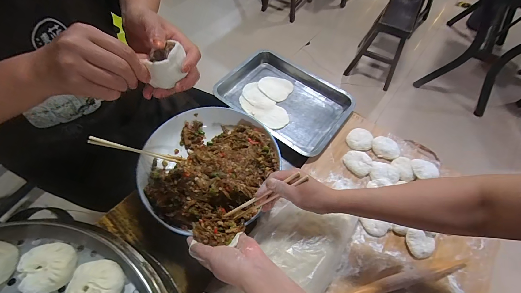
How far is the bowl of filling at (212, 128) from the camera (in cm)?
55.9
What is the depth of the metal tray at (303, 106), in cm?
72.0
